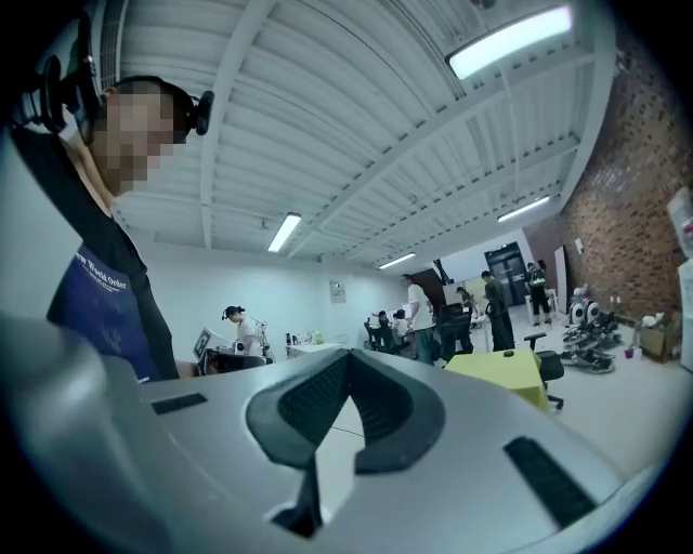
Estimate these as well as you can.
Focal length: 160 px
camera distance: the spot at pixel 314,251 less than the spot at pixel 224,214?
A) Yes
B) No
B
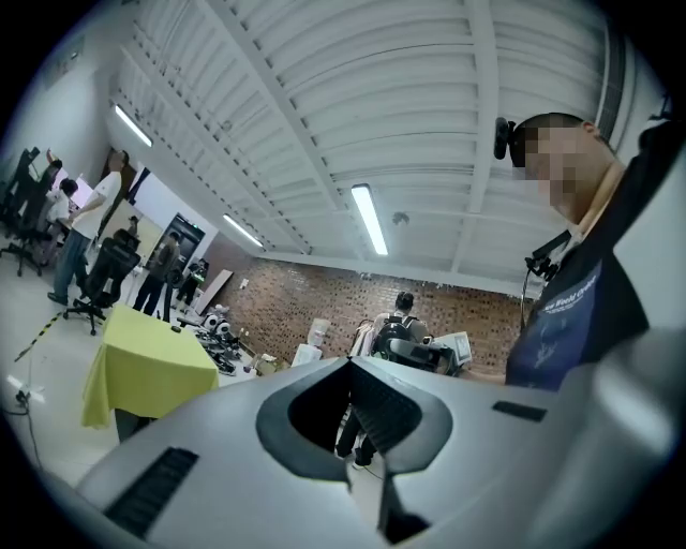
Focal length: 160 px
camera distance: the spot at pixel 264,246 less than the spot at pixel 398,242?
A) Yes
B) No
B
